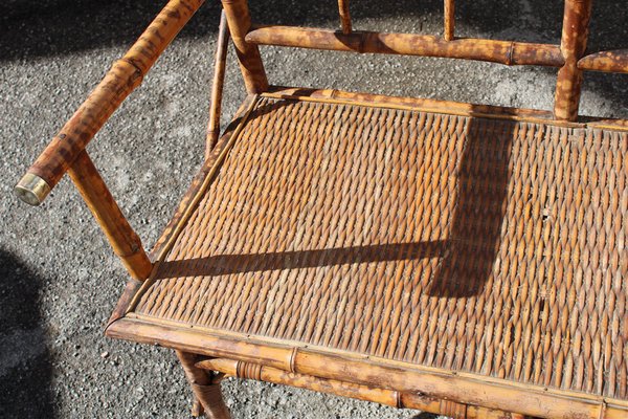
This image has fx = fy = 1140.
Prompt: Across, is the mottled bamboo cane at 409,45 bigger than 0.04 ft?
a: No b: Yes
Response: b: Yes

